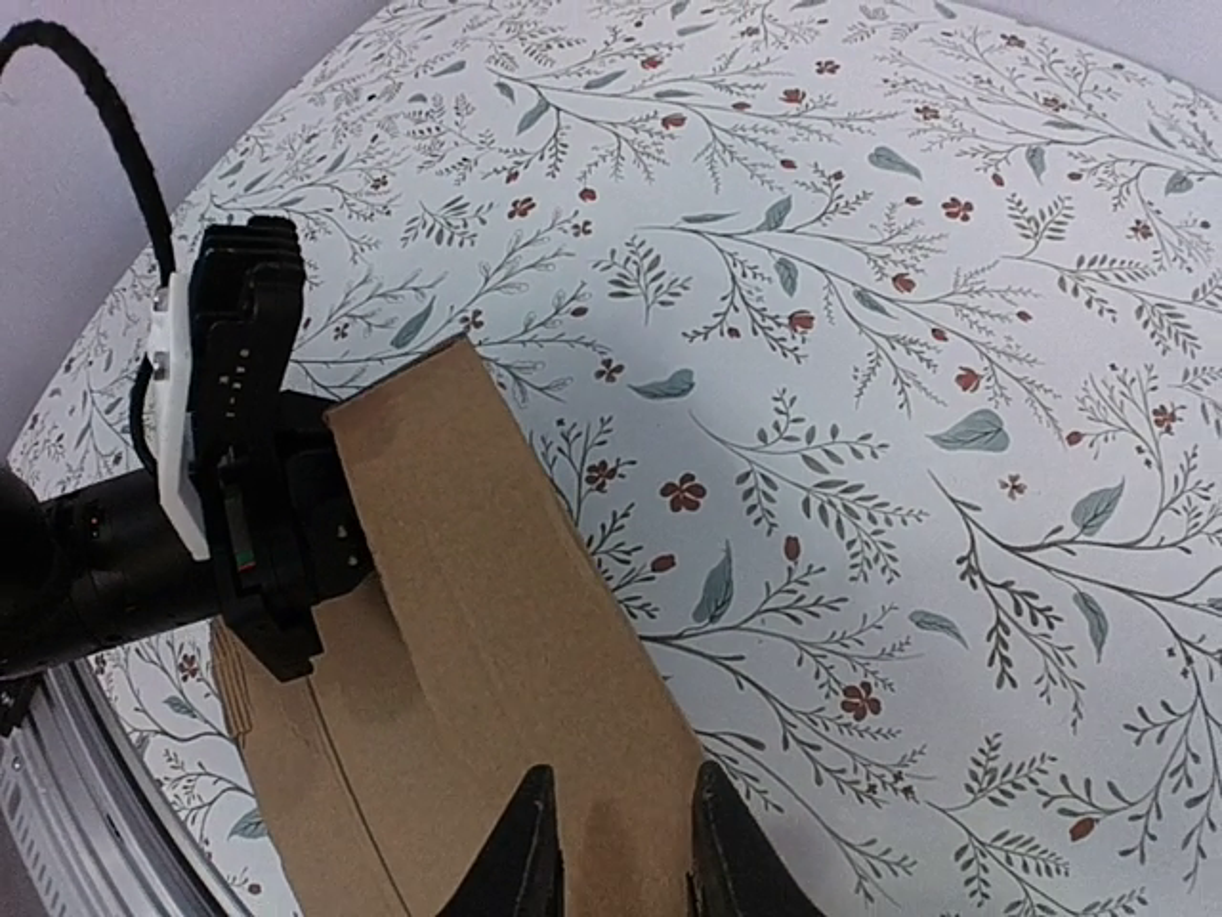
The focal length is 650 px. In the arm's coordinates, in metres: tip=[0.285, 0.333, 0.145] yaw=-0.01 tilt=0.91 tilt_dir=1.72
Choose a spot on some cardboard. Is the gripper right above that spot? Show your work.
Cardboard: at (493, 660)
Going straight down, the gripper lands at: (649, 782)
Gap right in the picture ≈ -0.035 m
Gap up in the picture ≈ 0.027 m
Picture right, in the arm's axes = (cos(yaw), sin(yaw)) = (cos(-0.01), sin(-0.01)) = (1.000, -0.010)
Picture up, in the arm's axes = (-sin(yaw), cos(yaw)) = (0.010, 1.000)
Move = gap right * picture right + gap up * picture up = -0.035 * (1.000, -0.010) + 0.027 * (0.010, 1.000) = (-0.035, 0.027) m
New position = tip + move = (0.285, 0.333) + (-0.035, 0.027) = (0.250, 0.360) m
Length of the move = sqrt((-0.035)^2 + 0.027^2) = 0.044 m
Lined up (within 0.02 m)? 0.044 >= 0.02, so no
